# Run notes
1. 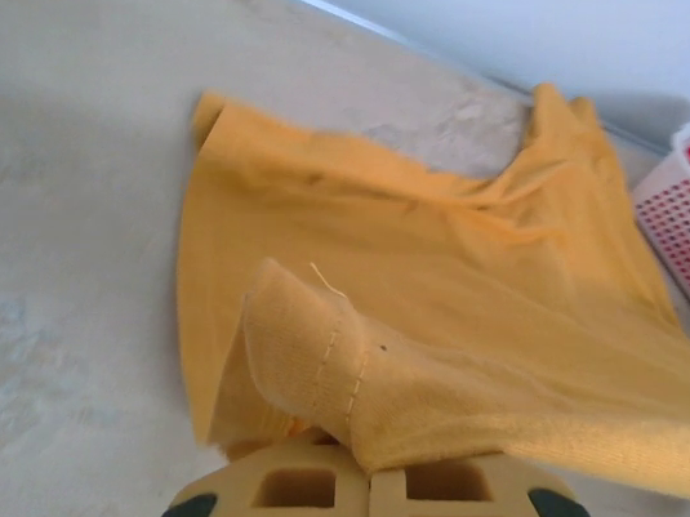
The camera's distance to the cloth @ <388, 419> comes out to 7.6 cm.
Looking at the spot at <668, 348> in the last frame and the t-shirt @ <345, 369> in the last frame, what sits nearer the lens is the t-shirt @ <345, 369> in the last frame.
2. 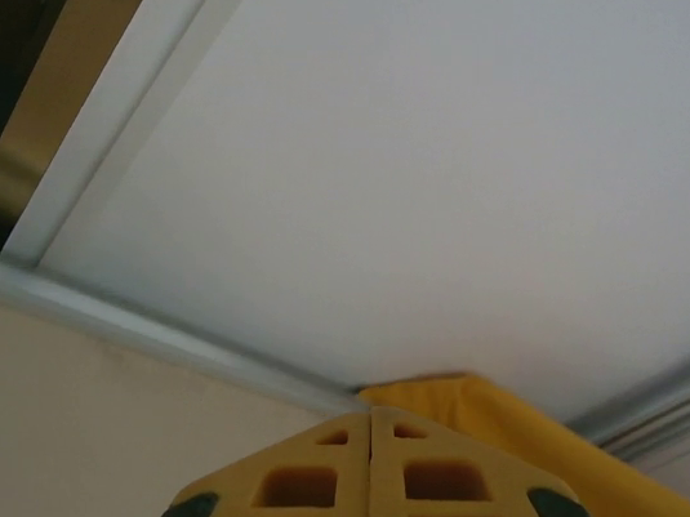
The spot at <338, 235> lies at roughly 60.6 cm from the camera.
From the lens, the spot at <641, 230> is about 64.5 cm away.
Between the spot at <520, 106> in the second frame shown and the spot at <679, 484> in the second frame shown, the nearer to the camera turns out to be the spot at <520, 106> in the second frame shown.
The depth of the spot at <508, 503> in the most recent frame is 6.3 cm.
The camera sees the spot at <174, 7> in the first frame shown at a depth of 43.2 cm.
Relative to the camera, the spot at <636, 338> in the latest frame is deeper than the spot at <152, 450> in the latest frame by 31.7 cm.
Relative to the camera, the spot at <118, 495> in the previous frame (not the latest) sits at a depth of 27.9 cm.
